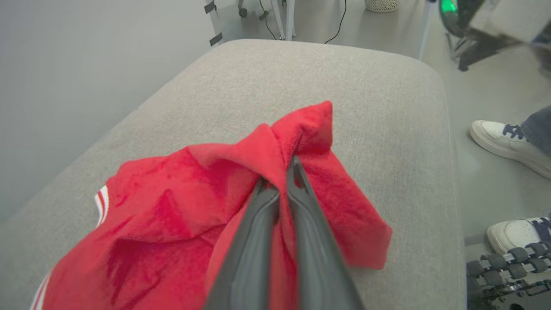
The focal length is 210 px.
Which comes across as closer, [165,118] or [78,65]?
[165,118]

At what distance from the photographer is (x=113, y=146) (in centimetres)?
26.7

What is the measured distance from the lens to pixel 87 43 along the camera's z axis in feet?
1.30

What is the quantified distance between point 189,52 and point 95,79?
10.83 inches

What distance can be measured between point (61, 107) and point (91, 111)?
0.06 meters

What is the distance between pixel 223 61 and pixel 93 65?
0.900ft

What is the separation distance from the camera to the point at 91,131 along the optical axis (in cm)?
45.1

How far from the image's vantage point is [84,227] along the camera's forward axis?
0.634 feet

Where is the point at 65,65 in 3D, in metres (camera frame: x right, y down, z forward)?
(-0.395, -0.159, 0.375)

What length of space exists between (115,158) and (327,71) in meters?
0.34

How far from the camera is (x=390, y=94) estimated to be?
30.2cm

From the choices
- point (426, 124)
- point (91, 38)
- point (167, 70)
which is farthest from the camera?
point (167, 70)

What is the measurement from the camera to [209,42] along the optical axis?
2.275ft

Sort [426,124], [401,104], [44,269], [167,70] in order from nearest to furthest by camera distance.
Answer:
1. [44,269]
2. [426,124]
3. [401,104]
4. [167,70]

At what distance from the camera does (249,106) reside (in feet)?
1.00

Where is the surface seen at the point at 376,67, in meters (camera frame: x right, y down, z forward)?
(0.173, -0.141, 0.355)

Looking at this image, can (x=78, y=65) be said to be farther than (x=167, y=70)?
No

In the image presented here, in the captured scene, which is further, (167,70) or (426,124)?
(167,70)

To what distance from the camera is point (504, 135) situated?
665 mm

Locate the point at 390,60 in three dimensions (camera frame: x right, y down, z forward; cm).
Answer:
(20.5, -15.9, 36.7)

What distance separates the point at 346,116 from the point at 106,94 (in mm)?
511

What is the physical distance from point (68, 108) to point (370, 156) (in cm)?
55.2

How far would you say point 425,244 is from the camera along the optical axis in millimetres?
171
